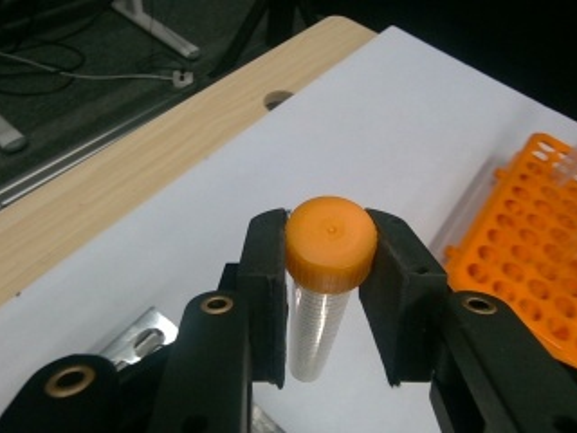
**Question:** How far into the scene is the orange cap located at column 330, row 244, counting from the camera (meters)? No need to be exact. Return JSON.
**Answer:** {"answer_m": 0.09}

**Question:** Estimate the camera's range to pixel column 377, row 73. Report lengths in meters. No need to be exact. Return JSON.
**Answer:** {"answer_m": 0.52}

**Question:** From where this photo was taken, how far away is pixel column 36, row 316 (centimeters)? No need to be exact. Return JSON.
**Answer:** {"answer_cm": 29}

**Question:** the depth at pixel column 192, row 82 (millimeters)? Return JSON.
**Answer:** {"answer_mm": 1460}

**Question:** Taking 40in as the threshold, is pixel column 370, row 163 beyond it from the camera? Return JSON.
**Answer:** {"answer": false}

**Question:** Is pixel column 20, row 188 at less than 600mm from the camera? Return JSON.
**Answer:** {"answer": false}

